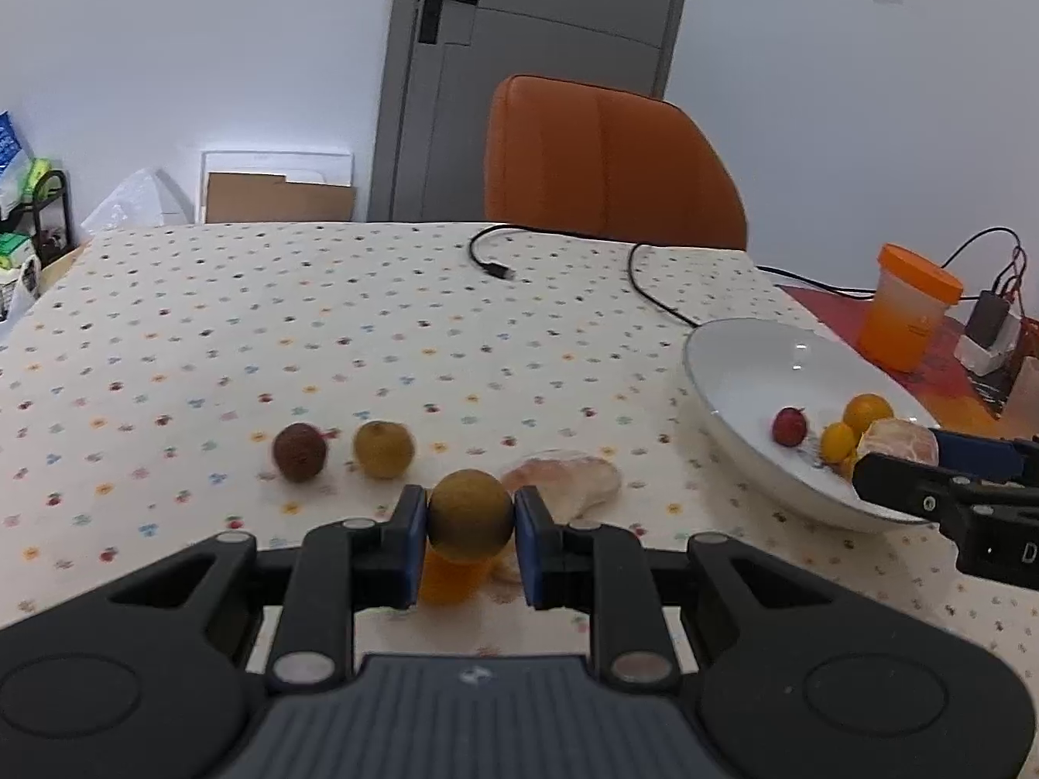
(1) An instruction says 'move ___ from the orange-lidded cup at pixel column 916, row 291 to reach the dark brown fruit at pixel column 301, row 448' in the camera's view. Which word would make it wrong, right or left?
Solution: right
(2) To reach the dark brown fruit at pixel column 301, row 448 starting at the orange-lidded cup, which would be the wrong way to move in the image, left or right?
Solution: right
(3) To list the dark red fruit at pixel column 787, row 424 ahead of the green-brown fruit at pixel column 383, row 448 when naming things across the image from one edge to the other, which edge, right or left, do you begin at?
Solution: right
(4) Which way should the dark red fruit at pixel column 787, row 424 be pushed to move it toward the middle of the photo, right or left?
Solution: left
(5) If the lens is focused on the green-brown fruit at pixel column 383, row 448, should I tell the photographer to turn the focus nearer or farther to sharpen the orange-lidded cup?
Solution: farther
